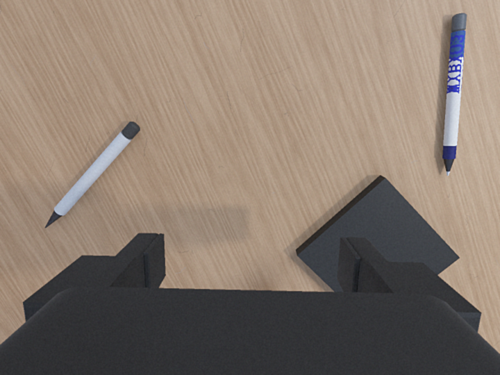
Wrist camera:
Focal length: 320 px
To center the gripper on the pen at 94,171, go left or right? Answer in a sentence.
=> Aligning the TCP with the pen at 94,171 requires a shift to the left.
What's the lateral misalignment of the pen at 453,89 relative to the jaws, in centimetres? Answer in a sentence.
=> Laterally, the pen at 453,89 lies away from the gripper tips by 11.8 cm right.
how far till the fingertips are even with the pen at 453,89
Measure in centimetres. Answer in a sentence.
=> The pen at 453,89 lies ahead of the gripper tips, along the gripper axis, by 5.1 cm.
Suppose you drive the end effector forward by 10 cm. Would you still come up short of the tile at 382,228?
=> No
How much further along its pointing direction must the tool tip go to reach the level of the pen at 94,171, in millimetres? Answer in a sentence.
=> The forward distance from the fingertips along the gripper's pointing direction to the pen at 94,171 is 55 mm.
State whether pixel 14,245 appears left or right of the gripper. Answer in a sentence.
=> From the hand's current position, pixel 14,245 is to the left.
